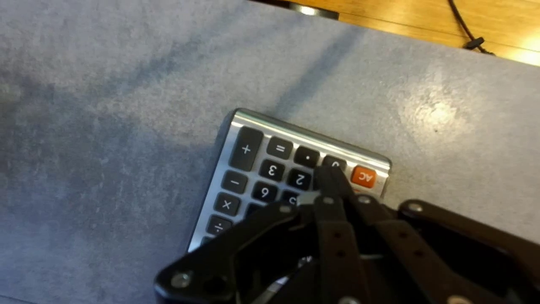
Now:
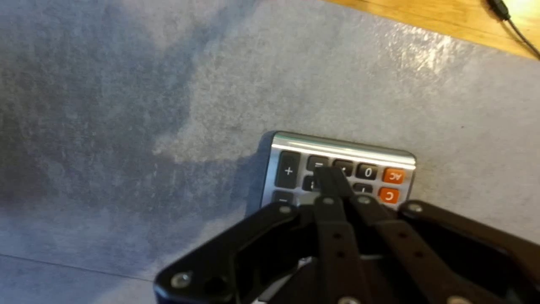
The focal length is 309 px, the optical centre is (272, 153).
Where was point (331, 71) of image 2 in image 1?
[286, 74]
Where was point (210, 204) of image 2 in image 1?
[159, 220]
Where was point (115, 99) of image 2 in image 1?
[66, 106]
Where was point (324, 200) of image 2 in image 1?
on the gripper
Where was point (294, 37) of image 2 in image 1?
[245, 41]
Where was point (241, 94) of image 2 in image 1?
[193, 99]
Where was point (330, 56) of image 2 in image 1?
[283, 59]
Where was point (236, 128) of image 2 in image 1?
[188, 135]
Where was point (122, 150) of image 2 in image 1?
[69, 159]
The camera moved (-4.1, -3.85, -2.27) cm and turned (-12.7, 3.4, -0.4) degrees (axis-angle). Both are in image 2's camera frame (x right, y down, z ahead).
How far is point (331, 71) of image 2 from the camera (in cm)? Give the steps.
Same point in image 1: (286, 74)
Lens distortion: small
Without the rotation = (286, 74) rotated by (12.7, -3.4, 0.4) degrees = (269, -5)
Parallax in y = -5 - 71 = -76 px
Pixels from centre = -5 - 153 = -158 px
Depth = (focal length * move down - pixels from centre * move ahead) / parallax = (309 * (-3.85) - (-158) * (-2.27)) / (-76) = (-1189.65 - 358.66) / (-76) = -1548.31 / (-76) = 20.4 cm
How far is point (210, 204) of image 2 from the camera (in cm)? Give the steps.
Same point in image 1: (159, 220)
Lens distortion: small
Without the rotation = (159, 220) rotated by (12.7, -3.4, 0.4) degrees = (140, 150)
Parallax in x = 140 - 210 = -70 px
Pixels from centre = 140 - 272 = -132 px
Depth = (focal length * move right - pixels from centre * move ahead) / parallax = (309 * (-4.1) - (-132) * (-2.27)) / (-70) = (-1266.9 - 299.64) / (-70) = -1566.54 / (-70) = 22.4 cm
